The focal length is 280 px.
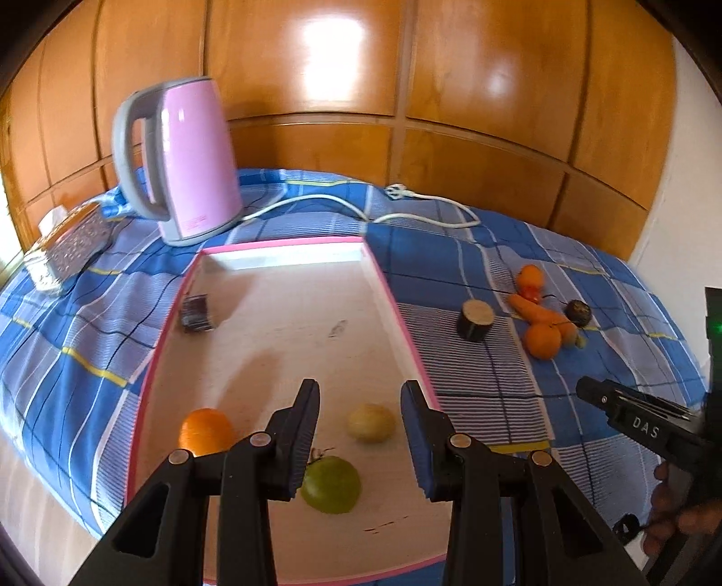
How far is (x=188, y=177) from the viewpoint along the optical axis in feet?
0.916

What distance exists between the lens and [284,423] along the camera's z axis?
0.087 m

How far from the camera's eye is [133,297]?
250 millimetres

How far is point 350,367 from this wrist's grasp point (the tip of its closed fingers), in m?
0.078

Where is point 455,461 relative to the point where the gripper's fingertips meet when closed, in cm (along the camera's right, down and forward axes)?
(2.9, 0.9, -6.0)

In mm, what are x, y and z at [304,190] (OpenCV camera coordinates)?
(-101, -232, 480)

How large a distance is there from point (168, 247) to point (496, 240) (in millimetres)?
505

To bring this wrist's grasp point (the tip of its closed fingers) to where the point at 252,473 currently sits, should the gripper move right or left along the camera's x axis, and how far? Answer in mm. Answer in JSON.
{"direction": "left", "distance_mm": 28}

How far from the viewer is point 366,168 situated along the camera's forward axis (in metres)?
0.481

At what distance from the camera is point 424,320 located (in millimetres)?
261

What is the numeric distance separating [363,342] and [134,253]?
39.4cm

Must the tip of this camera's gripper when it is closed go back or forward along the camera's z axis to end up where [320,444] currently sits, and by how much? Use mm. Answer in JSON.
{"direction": "forward", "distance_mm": 30}

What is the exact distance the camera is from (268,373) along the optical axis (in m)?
0.196

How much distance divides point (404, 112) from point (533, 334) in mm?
433

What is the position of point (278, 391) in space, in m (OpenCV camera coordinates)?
(-0.057, 0.055, 0.186)

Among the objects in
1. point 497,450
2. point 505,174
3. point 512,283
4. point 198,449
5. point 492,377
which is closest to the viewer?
point 198,449

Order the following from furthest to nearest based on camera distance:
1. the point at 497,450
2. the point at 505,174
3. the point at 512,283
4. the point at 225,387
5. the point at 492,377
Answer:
the point at 505,174 > the point at 512,283 > the point at 492,377 > the point at 225,387 > the point at 497,450

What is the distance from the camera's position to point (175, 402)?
16.4 centimetres

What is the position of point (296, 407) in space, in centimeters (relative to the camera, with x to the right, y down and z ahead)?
(-2.3, 3.4, 9.6)

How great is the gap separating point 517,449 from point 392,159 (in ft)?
1.645

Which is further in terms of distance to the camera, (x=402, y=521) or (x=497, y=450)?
(x=497, y=450)

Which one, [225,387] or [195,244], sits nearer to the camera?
[225,387]

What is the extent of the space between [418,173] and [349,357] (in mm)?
424

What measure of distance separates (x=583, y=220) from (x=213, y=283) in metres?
0.770

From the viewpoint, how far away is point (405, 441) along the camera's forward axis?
166 mm

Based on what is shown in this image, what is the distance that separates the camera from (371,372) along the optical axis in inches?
8.12
